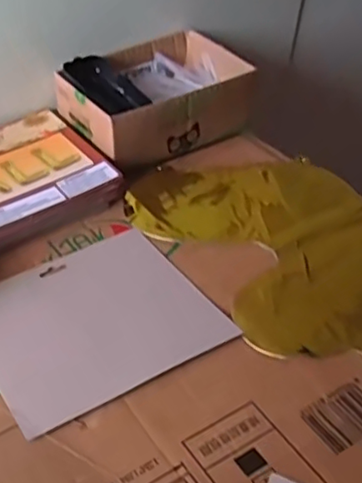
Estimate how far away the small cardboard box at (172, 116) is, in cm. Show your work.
Edges: (73, 126), (255, 67)
Real size ≈ 21.7 cm
Apparent size = sqrt((255 - 73)^2 + (126 - 67)^2) = 191 px
Focal length ≈ 610 px
Distance = focal length * real size / apparent size = 610 * 21.7 / 191 = 69.3 cm
